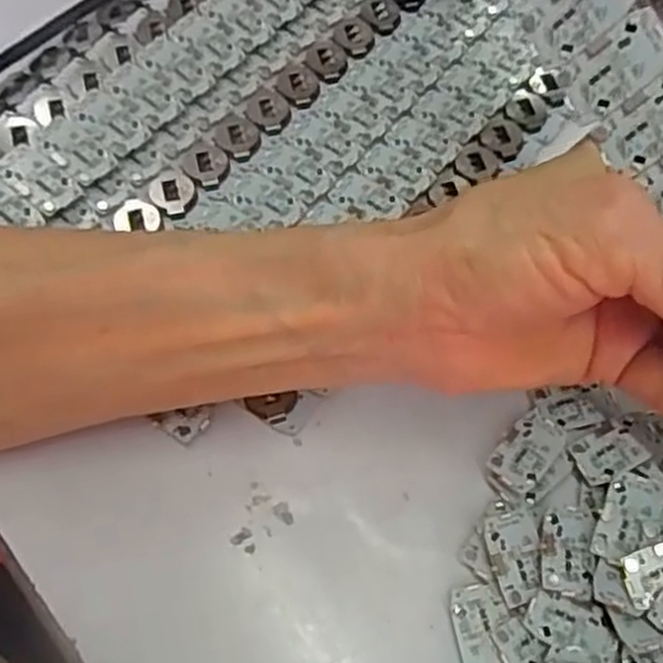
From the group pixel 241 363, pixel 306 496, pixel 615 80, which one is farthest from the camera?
pixel 306 496

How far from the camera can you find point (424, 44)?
0.36 metres

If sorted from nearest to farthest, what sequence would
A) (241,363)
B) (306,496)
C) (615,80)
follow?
1. (615,80)
2. (241,363)
3. (306,496)

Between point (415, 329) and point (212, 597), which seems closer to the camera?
point (415, 329)

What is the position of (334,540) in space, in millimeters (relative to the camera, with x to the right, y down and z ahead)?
(1, 69, 254)

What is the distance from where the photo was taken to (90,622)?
24.6 cm

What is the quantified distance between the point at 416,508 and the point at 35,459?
12.9cm

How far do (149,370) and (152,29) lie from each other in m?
0.17

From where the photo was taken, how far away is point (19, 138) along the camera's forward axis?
32.9cm

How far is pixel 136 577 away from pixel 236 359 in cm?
8.1

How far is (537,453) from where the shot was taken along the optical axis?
0.826ft

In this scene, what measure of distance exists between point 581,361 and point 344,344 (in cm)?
7.2

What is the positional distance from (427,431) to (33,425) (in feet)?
0.41

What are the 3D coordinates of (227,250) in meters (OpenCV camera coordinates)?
(-0.028, -0.021, 0.230)

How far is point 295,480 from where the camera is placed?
265 millimetres

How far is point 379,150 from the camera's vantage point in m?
0.33

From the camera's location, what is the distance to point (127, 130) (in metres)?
0.33

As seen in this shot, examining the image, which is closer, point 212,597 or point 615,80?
point 615,80

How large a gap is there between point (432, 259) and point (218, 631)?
0.434ft

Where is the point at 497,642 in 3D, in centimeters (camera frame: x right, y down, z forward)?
(5.0, 9.5, 22.5)

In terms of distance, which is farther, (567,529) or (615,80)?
(567,529)

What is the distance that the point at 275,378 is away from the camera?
241 mm

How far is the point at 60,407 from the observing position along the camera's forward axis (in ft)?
0.82
